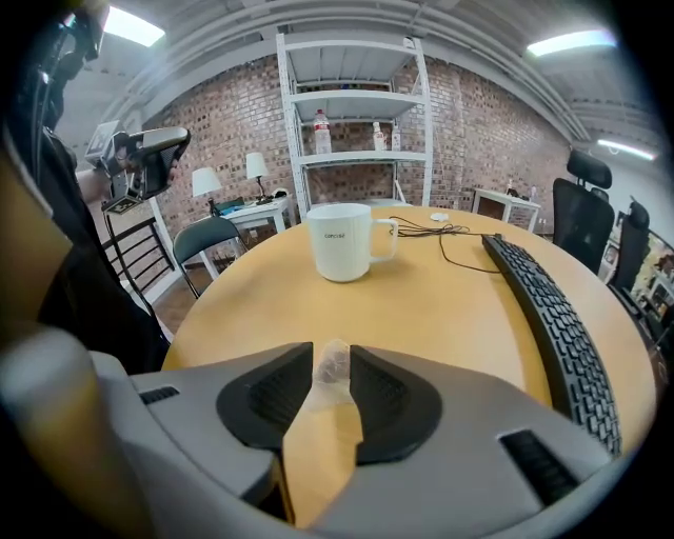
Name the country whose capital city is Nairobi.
Kenya
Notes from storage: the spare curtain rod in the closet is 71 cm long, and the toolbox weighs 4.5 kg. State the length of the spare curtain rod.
71 cm
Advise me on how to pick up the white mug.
Grip it by the handle and keep it level.
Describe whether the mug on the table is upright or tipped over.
The mug is standing upright.
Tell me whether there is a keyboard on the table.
Yes, there is.
Please report the distance between the lens and the cup @ (339,240).
Looks like 19.5 cm.
